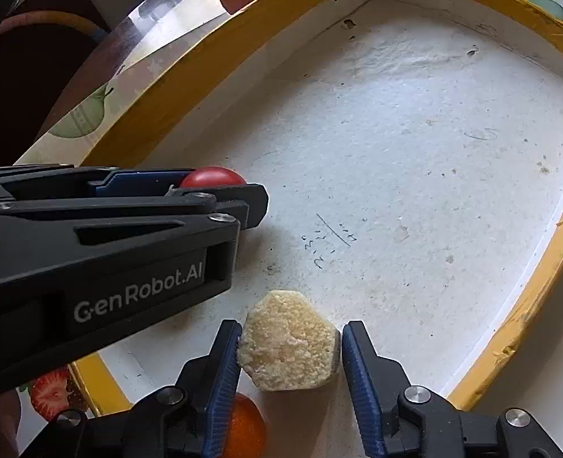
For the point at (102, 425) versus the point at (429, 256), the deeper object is the point at (429, 256).
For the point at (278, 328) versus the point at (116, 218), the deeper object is the point at (278, 328).
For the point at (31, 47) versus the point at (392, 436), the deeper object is the point at (31, 47).
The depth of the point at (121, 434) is 65 mm.
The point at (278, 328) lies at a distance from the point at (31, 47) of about 1284 mm.
